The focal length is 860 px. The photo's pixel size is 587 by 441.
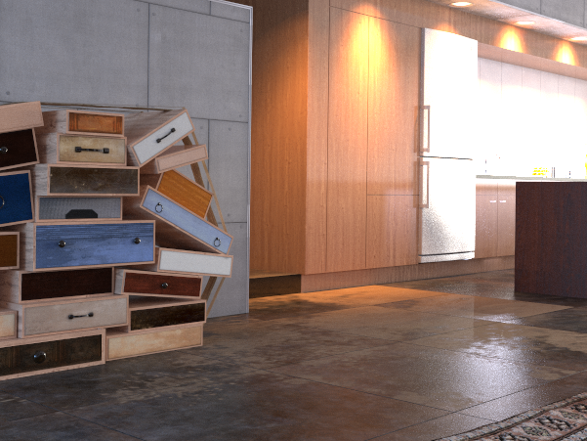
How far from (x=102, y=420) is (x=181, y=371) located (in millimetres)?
907

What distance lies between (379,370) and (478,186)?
17.2ft

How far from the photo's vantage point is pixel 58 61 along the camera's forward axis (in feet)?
16.3

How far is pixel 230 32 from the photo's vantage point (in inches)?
232

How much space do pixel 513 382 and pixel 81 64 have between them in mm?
3004

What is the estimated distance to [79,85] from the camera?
5.06 metres

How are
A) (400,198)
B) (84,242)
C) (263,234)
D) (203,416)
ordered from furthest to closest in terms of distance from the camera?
(400,198) > (263,234) > (84,242) > (203,416)

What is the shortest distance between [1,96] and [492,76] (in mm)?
6905

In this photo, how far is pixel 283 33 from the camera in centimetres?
735

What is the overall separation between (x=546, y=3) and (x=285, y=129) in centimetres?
356

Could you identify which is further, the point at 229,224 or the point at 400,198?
the point at 400,198

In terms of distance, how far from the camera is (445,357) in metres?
4.55

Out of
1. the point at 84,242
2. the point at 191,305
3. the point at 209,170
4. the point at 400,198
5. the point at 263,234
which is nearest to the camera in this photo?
the point at 84,242

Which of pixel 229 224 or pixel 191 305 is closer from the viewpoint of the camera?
pixel 191 305

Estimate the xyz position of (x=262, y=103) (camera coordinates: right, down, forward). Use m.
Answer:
(-0.27, -1.03, 7.55)

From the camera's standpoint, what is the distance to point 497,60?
1025 cm

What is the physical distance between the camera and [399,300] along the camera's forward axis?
6846 millimetres

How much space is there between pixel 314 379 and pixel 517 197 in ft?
13.5

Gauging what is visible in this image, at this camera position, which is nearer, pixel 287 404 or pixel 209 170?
pixel 287 404

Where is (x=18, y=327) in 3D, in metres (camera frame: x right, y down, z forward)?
(-1.28, 0.49, 4.06)

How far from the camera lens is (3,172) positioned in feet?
13.3

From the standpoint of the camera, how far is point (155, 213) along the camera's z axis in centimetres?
459

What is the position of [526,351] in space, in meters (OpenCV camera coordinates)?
(1.28, 0.71, 4.74)
